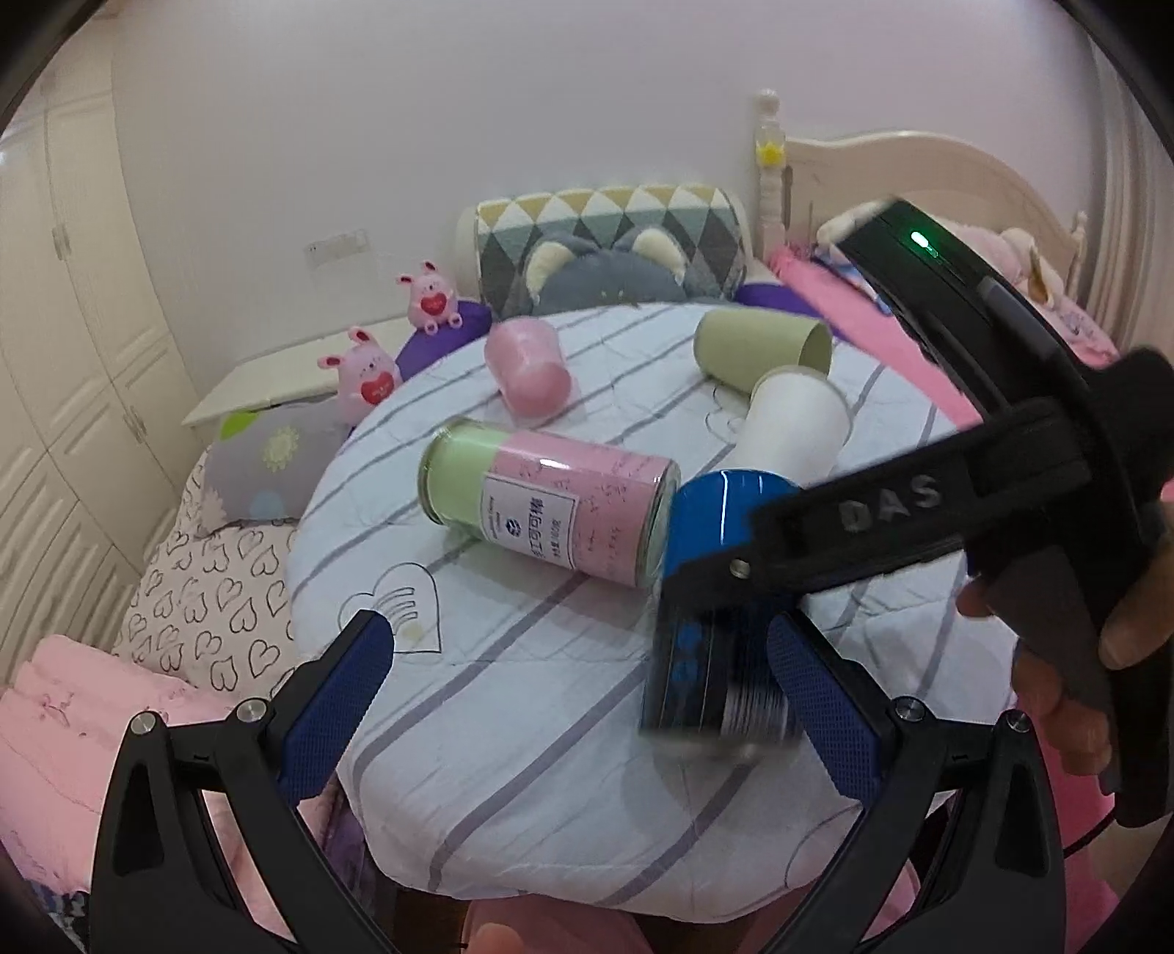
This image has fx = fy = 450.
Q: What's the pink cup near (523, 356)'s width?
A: approx. 5.5 cm
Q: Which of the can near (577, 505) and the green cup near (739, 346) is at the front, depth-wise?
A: the can
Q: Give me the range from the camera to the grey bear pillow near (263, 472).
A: approx. 89.7 cm
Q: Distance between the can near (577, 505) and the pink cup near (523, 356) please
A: approx. 17.2 cm
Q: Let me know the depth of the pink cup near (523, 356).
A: approx. 33.2 cm
